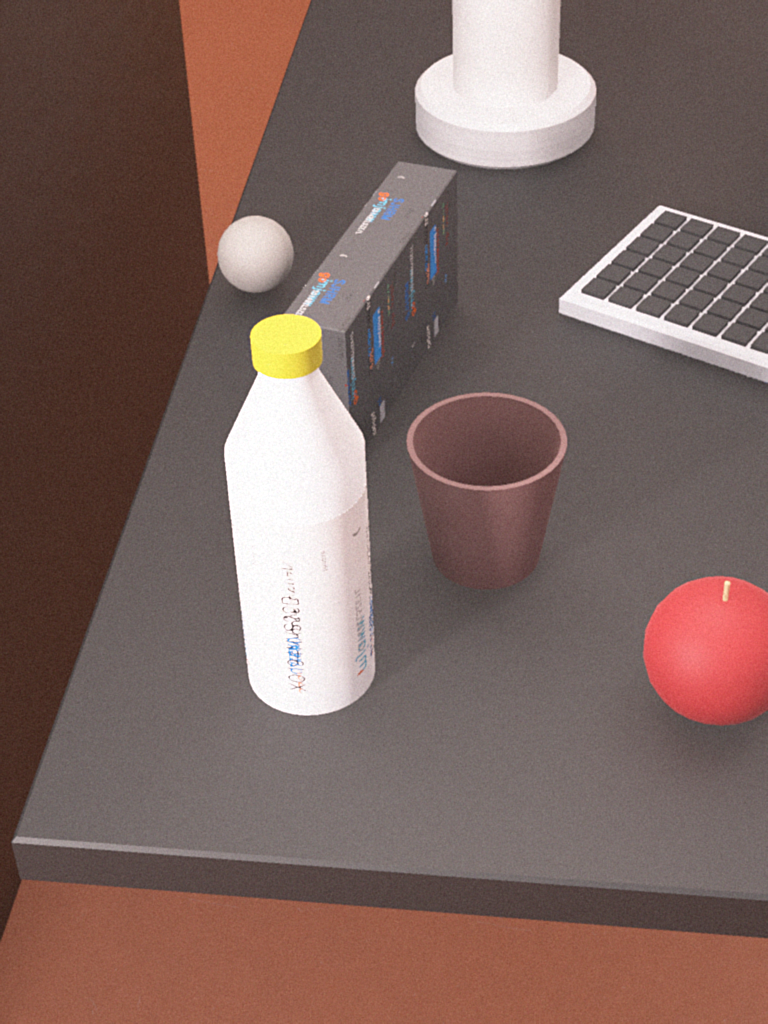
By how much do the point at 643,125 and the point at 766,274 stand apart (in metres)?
0.232

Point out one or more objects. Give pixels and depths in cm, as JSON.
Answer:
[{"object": "ball", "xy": [255, 254], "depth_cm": 113.9}, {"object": "bottle", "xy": [300, 528], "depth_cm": 81.0}]

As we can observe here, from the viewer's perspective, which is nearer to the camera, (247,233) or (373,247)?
(373,247)

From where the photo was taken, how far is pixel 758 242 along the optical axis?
1168 mm

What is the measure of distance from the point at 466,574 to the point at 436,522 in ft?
0.115

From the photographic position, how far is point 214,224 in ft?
9.208

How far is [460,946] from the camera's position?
1764 mm

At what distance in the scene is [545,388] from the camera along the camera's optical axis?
42.66 inches

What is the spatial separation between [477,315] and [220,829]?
0.431 metres

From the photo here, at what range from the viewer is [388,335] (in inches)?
40.91

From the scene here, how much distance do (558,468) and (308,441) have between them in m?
0.169

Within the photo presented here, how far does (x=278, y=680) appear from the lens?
2.871 ft

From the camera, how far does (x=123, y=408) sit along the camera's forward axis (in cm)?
213.6

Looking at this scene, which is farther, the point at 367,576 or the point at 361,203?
the point at 361,203

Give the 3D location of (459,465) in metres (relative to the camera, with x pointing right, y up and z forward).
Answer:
(0.040, 0.024, 0.969)

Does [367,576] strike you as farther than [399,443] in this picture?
No

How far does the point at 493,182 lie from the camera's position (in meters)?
1.270

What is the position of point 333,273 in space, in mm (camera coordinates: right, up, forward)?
(-28, 131, 1013)
